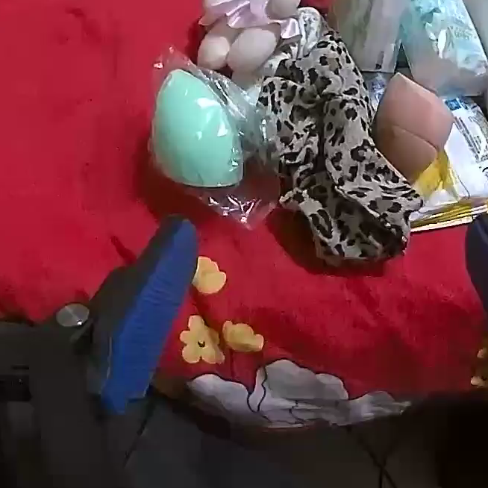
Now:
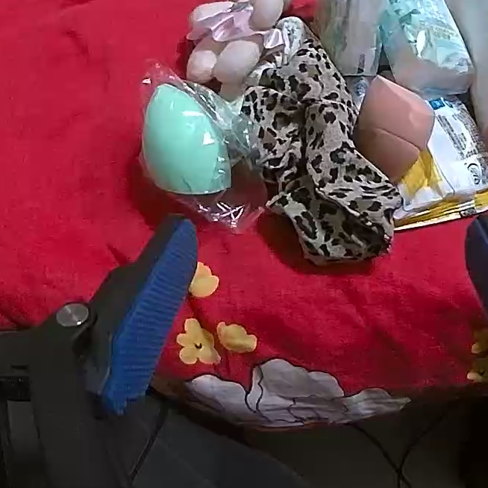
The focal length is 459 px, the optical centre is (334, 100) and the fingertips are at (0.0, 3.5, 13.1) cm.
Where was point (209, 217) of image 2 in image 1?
[219, 211]
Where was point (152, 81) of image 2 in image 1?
[165, 66]
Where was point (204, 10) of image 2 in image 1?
out of view
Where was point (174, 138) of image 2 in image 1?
[187, 126]
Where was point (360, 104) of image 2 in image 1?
[378, 101]
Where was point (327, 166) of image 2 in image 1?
[347, 164]
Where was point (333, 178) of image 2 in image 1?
[352, 176]
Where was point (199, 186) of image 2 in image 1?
[212, 179]
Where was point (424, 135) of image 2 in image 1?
[442, 136]
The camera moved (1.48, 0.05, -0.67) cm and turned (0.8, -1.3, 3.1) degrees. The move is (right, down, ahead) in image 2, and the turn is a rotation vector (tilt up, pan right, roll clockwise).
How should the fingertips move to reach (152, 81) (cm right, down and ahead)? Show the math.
In image 1: (165, 66)
Lens distortion: too large to triangulate
Depth by eye: about 22.1 cm
Right of the camera: about -9.3 cm
Down from the camera: about -0.9 cm
From the fingertips = (right, down, depth) - fingertips = (-9.3, -0.9, 22.1) - (0.0, 3.5, 13.1) = (-9.3, -4.4, 9.0) cm
Between the fingers? no
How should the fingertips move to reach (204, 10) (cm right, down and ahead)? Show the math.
In image 1: out of view, so can't triangulate
Depth by eye: about 27.5 cm
Right of the camera: about -8.2 cm
Down from the camera: about -5.6 cm
From the fingertips = (right, down, depth) - fingertips = (-8.2, -5.6, 27.5) - (0.0, 3.5, 13.1) = (-8.2, -9.1, 14.4) cm
Between the fingers? no
